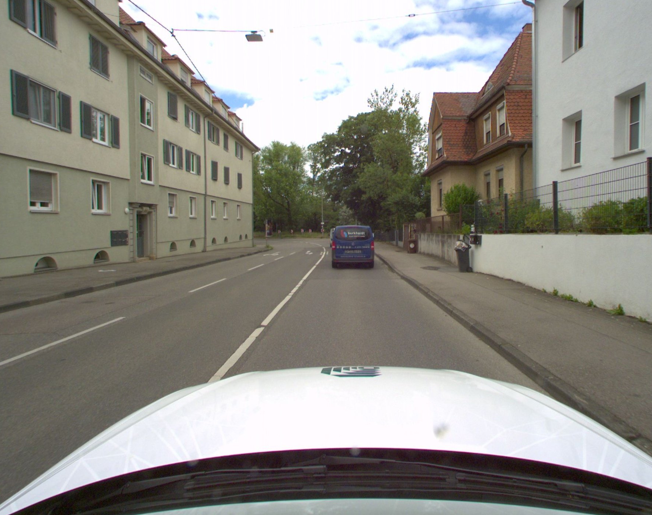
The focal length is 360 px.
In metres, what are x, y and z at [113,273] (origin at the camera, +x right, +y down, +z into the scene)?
(-7.47, 0.51, 13.20)

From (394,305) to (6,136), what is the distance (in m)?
12.8

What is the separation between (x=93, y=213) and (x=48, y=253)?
2741 mm

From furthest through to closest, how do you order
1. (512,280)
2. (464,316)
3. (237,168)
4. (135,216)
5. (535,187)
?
(237,168) → (135,216) → (535,187) → (512,280) → (464,316)

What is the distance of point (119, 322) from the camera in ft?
21.8

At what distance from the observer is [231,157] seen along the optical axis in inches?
1287

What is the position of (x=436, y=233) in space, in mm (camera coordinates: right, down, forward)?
(5597, -1176, 17581)

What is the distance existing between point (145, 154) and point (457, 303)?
58.2 feet

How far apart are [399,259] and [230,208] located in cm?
2040

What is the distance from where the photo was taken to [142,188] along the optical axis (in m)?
18.4

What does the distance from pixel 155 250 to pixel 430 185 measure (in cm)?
1937

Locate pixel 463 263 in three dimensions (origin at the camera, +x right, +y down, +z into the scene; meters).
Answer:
(4.92, 0.20, 12.47)

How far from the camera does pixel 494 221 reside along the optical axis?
441 inches

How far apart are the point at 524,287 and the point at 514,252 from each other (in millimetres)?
1364

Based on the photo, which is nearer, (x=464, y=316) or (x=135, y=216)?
(x=464, y=316)

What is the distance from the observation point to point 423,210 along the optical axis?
2724 centimetres

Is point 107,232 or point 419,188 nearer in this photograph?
point 107,232

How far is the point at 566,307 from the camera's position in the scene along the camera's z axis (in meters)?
6.22

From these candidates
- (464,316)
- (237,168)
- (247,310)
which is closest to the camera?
(464,316)

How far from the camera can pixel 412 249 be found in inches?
898

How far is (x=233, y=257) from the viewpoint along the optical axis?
2309cm

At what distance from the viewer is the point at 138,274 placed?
1312 cm

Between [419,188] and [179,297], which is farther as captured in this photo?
[419,188]
